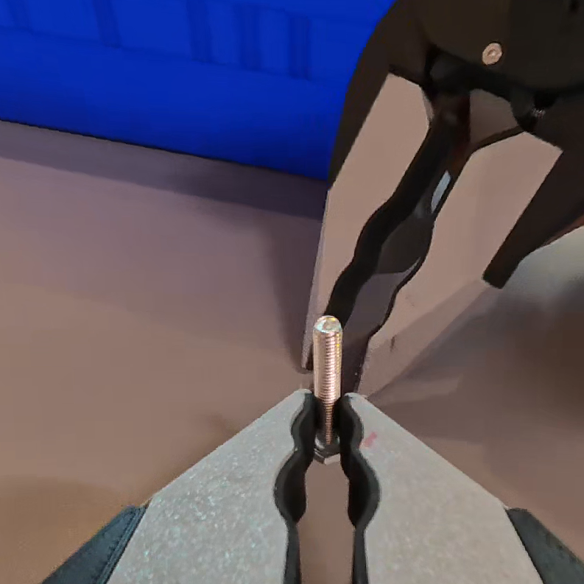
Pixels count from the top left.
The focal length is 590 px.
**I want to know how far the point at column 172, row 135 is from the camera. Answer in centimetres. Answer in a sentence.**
In camera coordinates, the point at column 172, row 135 has a depth of 35.7 cm.

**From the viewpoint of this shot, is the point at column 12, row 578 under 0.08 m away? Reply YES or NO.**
NO

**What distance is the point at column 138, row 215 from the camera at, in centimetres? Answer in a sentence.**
The point at column 138, row 215 lies at roughly 32.1 cm from the camera.

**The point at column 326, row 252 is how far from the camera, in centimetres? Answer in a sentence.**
The point at column 326, row 252 has a depth from the camera of 22.1 cm.

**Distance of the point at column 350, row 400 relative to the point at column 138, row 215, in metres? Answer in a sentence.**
Taking depth into account, the point at column 138, row 215 and the point at column 350, row 400 are 0.223 m apart.

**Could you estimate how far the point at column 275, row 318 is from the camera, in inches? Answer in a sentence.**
The depth of the point at column 275, row 318 is 10.3 in.

